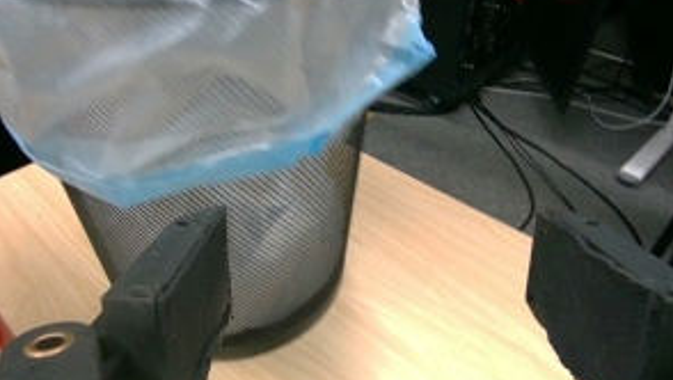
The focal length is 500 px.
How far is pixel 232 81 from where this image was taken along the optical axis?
0.667 feet

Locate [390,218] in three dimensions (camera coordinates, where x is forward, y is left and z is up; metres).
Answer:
(0.486, -0.052, -0.028)

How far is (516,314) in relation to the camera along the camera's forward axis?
1.315ft

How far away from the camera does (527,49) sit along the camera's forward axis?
77.78 inches

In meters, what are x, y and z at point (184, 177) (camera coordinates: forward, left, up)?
(0.219, 0.067, 0.005)

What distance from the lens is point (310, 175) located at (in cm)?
30.4

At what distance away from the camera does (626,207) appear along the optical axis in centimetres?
144.6

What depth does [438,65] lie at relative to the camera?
172.3cm

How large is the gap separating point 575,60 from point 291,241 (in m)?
1.512

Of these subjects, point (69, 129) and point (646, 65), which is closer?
point (69, 129)

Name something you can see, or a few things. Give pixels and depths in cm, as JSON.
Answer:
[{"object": "bin", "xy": [181, 81], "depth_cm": 19.8}]

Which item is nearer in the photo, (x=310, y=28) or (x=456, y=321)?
(x=310, y=28)

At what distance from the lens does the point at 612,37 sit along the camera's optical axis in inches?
76.38

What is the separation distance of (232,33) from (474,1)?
1.669m

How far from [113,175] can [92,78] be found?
1.75 inches

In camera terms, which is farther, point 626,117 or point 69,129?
point 626,117

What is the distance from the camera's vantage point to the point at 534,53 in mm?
1905

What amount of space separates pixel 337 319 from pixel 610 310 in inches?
13.10
